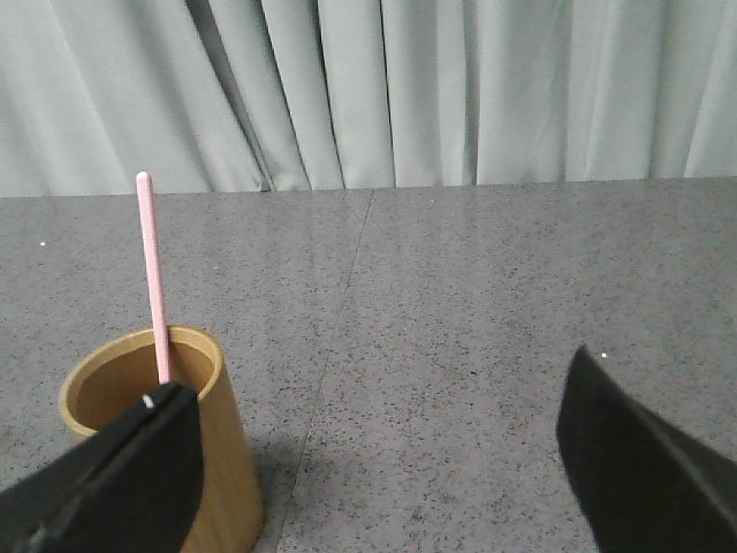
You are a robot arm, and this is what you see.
Q1. Pixel (x=610, y=131) is it farther from camera than the chopstick at (x=150, y=274)?
A1. Yes.

Q2. The bamboo cylinder at (x=219, y=448) is it farther from camera than the table at (x=346, y=300)?
A2. No.

Q3. Pixel (x=393, y=472) is it farther from camera than pixel (x=308, y=339)?
A3. No.

Q4. Pixel (x=703, y=120) is it farther from camera than pixel (x=265, y=402)?
A4. Yes.

Q5. Give me the range from the camera to pixel (x=587, y=85).
A5. Approximately 679 millimetres.

